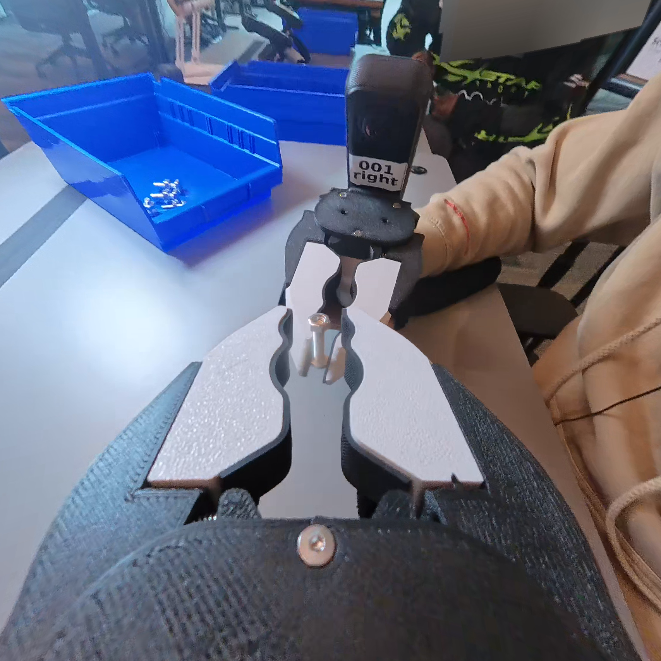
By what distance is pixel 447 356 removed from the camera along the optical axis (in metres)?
0.320

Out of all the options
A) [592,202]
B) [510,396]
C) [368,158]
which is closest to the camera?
[368,158]

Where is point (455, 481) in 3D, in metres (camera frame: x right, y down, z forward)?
(0.025, 0.031, 0.064)

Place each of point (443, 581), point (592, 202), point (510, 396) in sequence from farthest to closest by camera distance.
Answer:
point (592, 202), point (510, 396), point (443, 581)

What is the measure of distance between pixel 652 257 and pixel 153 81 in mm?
684

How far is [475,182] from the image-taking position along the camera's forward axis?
37.4 cm

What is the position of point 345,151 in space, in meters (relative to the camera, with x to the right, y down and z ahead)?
(0.028, -0.344, 0.605)

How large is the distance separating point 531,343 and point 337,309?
373 millimetres

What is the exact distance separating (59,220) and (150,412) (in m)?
0.486

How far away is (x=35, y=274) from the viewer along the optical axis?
0.340 meters

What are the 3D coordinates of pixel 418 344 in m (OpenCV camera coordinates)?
(0.089, 0.015, 0.327)

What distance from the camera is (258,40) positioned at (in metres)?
1.324

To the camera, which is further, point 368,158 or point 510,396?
point 510,396

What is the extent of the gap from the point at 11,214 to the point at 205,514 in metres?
0.564

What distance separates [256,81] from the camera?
74.2 cm

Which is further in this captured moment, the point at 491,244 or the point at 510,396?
the point at 491,244

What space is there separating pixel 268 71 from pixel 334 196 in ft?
2.377

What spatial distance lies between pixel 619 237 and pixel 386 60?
348 mm

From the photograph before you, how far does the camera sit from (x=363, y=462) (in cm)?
7.0

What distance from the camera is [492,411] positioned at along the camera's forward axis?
286mm

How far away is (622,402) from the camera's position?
24.0 cm

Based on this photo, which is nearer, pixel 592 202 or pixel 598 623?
pixel 598 623

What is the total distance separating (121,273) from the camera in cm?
35.3
